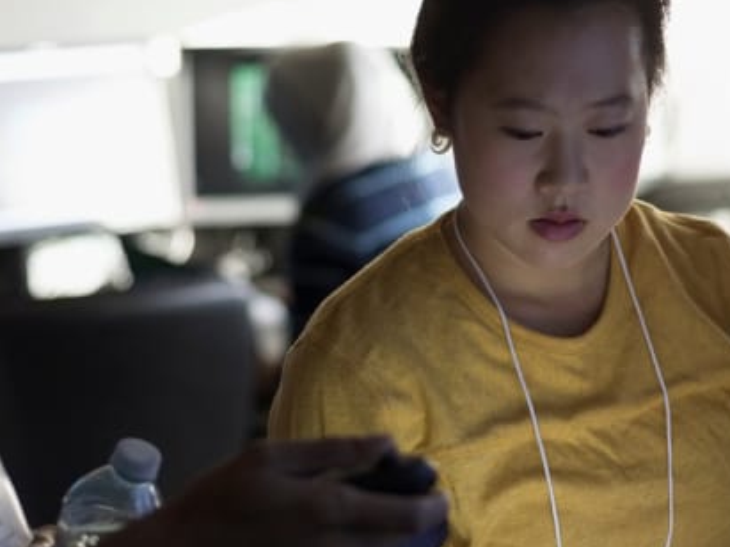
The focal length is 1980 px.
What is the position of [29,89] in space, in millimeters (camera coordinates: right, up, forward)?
(-760, 416, 4598)

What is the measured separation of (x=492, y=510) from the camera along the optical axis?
150cm

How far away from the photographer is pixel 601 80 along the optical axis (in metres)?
1.52

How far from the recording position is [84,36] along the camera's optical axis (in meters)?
4.80

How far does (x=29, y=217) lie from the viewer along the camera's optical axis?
15.0ft

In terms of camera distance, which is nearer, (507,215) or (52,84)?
(507,215)

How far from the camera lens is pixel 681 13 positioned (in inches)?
71.3

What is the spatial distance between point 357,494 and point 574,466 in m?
0.53

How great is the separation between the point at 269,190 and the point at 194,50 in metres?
0.38

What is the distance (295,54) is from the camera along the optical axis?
12.0 feet

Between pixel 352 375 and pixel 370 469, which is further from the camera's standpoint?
pixel 352 375

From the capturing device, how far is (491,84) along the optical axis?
5.06 feet

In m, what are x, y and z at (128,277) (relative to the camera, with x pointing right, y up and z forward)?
(-0.52, -0.01, 4.45)

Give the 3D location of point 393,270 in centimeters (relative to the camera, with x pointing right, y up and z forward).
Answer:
(2, 0, 159)

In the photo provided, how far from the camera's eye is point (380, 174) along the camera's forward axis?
122 inches

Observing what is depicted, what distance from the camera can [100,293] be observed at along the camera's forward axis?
130 inches

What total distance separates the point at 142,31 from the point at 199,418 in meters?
1.66

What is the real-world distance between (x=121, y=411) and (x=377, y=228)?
61 centimetres

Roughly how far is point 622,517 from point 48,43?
3318mm

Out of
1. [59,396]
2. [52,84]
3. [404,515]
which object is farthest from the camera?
[52,84]

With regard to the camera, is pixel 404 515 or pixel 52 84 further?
pixel 52 84

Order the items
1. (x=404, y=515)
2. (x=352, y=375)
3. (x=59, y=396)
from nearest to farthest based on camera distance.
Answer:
(x=404, y=515), (x=352, y=375), (x=59, y=396)

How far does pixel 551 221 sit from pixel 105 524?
16.3 inches
